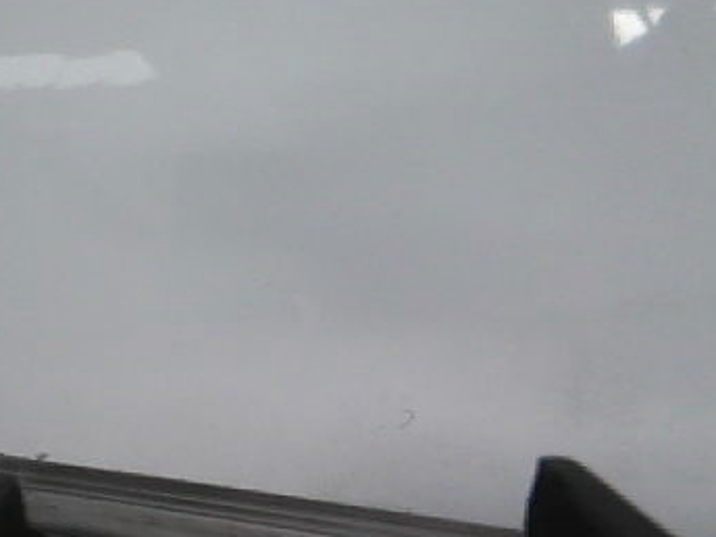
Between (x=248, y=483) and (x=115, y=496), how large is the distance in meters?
0.040

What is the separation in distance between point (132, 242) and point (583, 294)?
105 mm

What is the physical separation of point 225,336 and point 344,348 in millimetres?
30

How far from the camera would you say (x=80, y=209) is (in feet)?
0.795

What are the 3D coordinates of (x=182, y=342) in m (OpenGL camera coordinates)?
(-0.043, -0.018, -0.244)

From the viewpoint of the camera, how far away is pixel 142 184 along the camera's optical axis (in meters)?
0.234

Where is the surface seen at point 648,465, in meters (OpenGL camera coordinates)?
(0.059, -0.040, -0.215)

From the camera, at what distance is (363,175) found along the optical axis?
0.216 metres

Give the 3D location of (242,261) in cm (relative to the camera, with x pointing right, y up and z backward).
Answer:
(-2.6, 0.2, -23.2)

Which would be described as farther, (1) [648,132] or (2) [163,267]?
(2) [163,267]

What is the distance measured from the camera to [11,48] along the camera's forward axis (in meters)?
0.235

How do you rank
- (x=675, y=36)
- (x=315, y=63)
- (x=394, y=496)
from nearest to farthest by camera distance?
(x=675, y=36)
(x=315, y=63)
(x=394, y=496)

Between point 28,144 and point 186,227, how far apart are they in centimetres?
4.5

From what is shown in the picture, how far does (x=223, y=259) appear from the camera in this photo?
0.233 meters

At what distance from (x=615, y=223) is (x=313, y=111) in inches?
2.57

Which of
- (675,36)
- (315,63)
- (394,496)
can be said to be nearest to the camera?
(675,36)

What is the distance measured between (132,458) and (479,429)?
93 mm

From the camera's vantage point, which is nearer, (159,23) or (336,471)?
(159,23)

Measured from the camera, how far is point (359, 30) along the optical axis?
0.678 feet

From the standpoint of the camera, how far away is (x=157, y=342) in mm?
247

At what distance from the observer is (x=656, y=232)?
0.200 meters

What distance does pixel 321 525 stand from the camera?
247 millimetres
